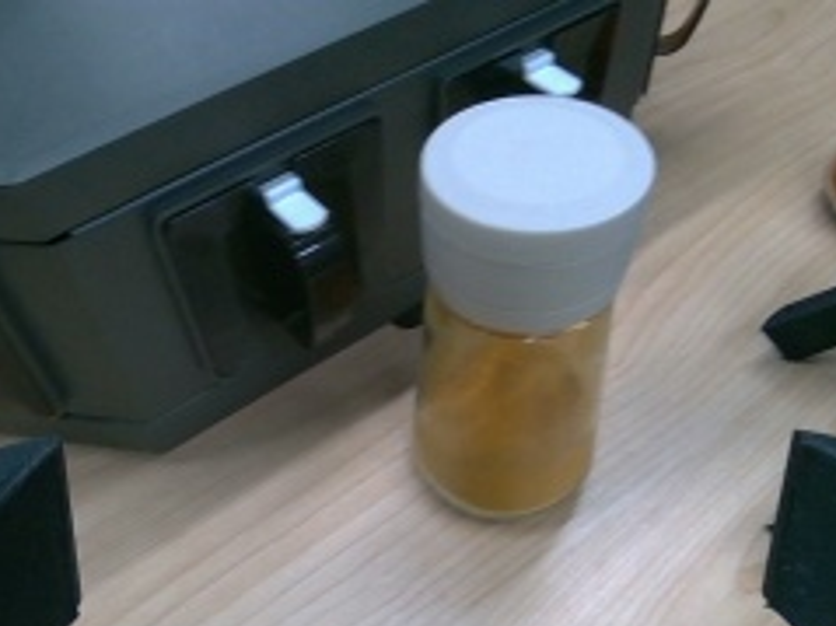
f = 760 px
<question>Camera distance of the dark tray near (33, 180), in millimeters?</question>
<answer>189 mm.</answer>
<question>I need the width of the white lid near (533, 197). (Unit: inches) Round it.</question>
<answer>2 in.</answer>
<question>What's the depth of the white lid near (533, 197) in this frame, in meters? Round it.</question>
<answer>0.17 m.</answer>
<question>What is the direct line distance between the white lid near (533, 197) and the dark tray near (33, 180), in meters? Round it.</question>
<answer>0.12 m.</answer>
